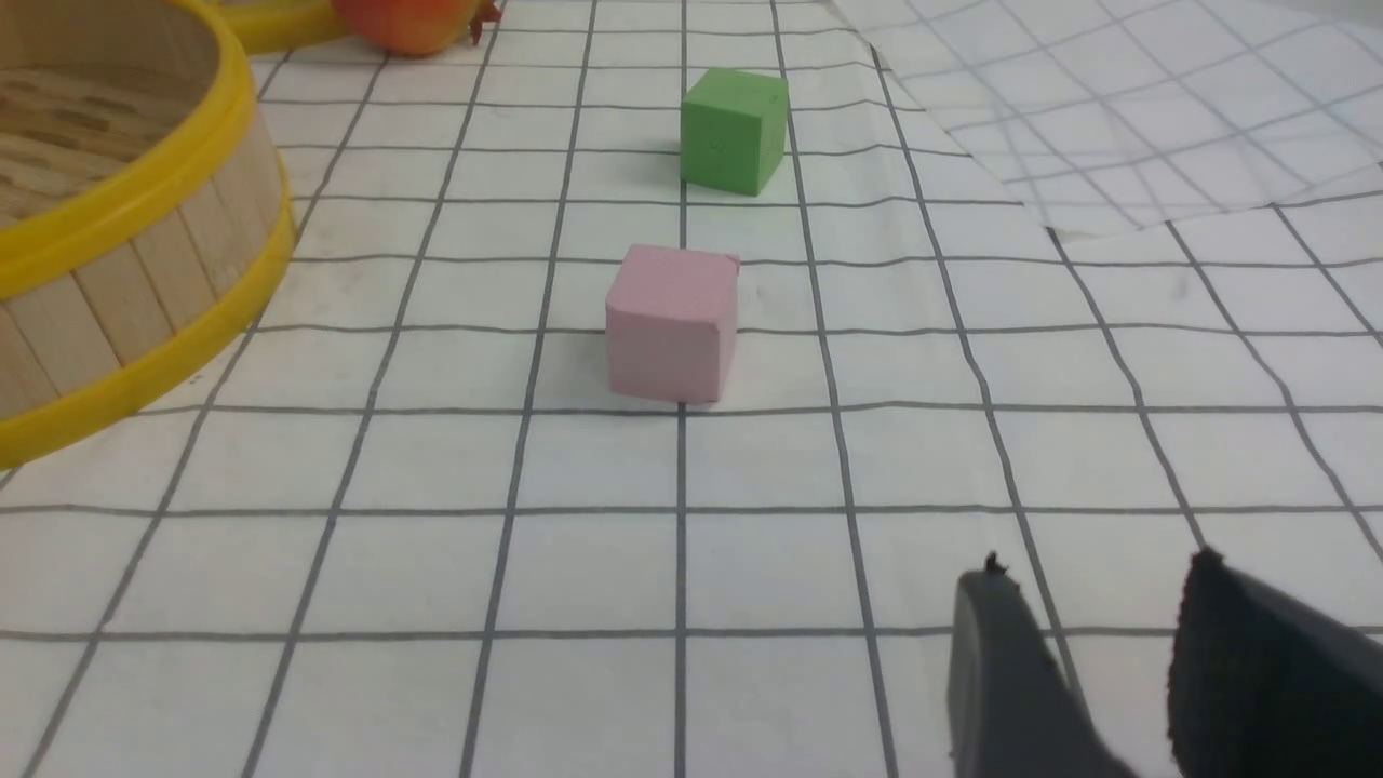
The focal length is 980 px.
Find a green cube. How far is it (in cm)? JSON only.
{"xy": [730, 130], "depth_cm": 37.3}
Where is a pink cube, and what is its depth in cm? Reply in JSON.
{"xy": [672, 321], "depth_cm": 28.2}
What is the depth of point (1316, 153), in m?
0.407
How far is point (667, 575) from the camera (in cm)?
25.5
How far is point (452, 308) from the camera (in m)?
0.335
